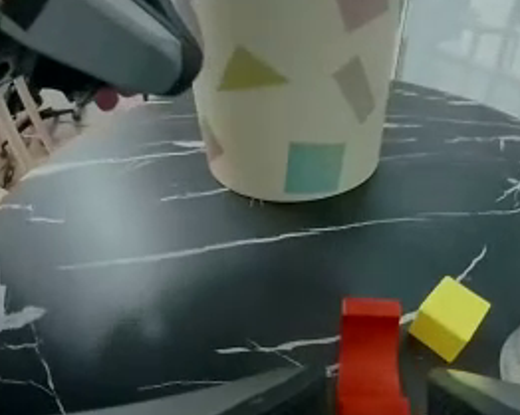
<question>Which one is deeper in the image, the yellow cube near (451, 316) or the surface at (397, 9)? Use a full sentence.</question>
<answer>Between the surface at (397, 9) and the yellow cube near (451, 316), the object deeper in the scene is the surface at (397, 9).</answer>
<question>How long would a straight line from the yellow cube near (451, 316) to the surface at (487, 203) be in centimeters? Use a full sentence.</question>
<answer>In the real scene, the yellow cube near (451, 316) and the surface at (487, 203) are separated by 16.2 cm, point to point.</answer>
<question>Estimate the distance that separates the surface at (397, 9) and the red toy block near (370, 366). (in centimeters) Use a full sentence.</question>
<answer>Taking depth into account, the surface at (397, 9) and the red toy block near (370, 366) are 24.1 cm apart.</answer>
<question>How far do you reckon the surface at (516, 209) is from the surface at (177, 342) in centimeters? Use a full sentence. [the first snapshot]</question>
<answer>Taking depth into account, the surface at (516, 209) and the surface at (177, 342) are 29.9 cm apart.</answer>
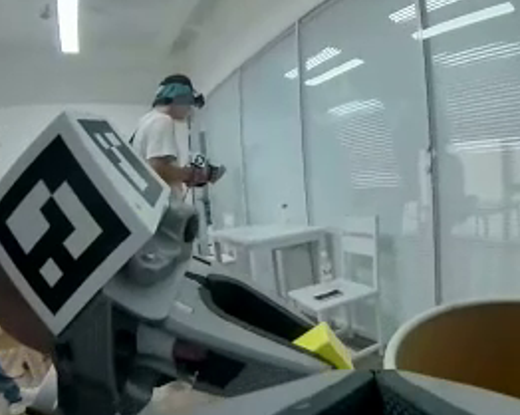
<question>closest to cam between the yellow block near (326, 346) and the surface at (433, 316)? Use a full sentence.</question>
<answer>Depth-wise, of the yellow block near (326, 346) and the surface at (433, 316), the nearer is the yellow block near (326, 346).</answer>
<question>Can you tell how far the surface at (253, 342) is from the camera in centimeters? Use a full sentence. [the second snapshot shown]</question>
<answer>The surface at (253, 342) sits 14.8 cm from the camera.</answer>
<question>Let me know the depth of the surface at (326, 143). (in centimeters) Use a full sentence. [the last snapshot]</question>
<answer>The surface at (326, 143) is at a depth of 199.9 cm.</answer>
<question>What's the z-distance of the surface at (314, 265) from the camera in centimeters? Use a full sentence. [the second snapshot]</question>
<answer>Relative to the camera, the surface at (314, 265) sits at a depth of 219.3 cm.</answer>
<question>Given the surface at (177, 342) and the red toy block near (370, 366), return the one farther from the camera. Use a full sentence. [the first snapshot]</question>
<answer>Between the red toy block near (370, 366) and the surface at (177, 342), the one that lies farther from the camera is the surface at (177, 342).</answer>
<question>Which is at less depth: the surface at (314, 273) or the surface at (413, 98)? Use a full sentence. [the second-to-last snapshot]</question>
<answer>In the depth comparison of the surface at (314, 273) and the surface at (413, 98), the closer one is the surface at (314, 273).</answer>
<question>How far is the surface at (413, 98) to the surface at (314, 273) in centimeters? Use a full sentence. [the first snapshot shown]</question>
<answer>The 3D distance between the surface at (413, 98) and the surface at (314, 273) comes to 39.9 cm.</answer>
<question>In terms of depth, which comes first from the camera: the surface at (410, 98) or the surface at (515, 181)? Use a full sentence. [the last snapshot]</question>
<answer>For the surface at (410, 98) versus the surface at (515, 181), closer to the camera is the surface at (515, 181).</answer>
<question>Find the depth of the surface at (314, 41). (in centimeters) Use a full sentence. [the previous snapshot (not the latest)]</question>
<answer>The camera sees the surface at (314, 41) at a depth of 17.6 cm.</answer>
